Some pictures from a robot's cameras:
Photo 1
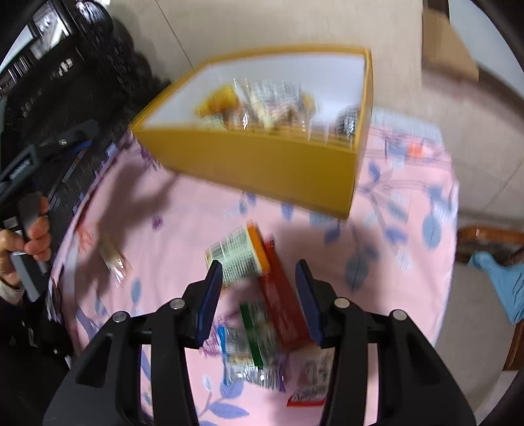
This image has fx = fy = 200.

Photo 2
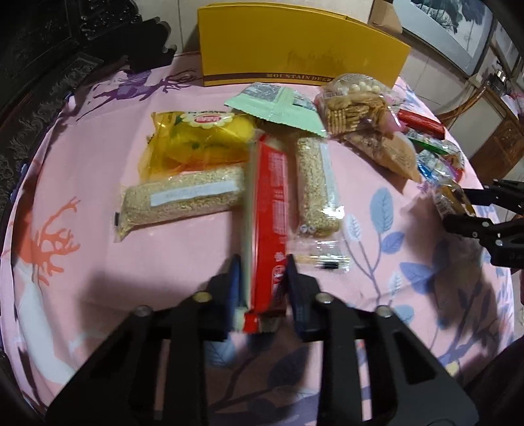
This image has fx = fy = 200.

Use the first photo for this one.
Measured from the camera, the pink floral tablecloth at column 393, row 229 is 19 centimetres away.
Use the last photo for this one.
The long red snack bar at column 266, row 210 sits 12 centimetres from the camera.
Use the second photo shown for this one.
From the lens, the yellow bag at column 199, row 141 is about 14 centimetres away.
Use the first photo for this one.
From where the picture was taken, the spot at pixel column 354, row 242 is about 20 centimetres away.
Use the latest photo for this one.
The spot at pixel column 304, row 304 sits 8 centimetres from the camera.
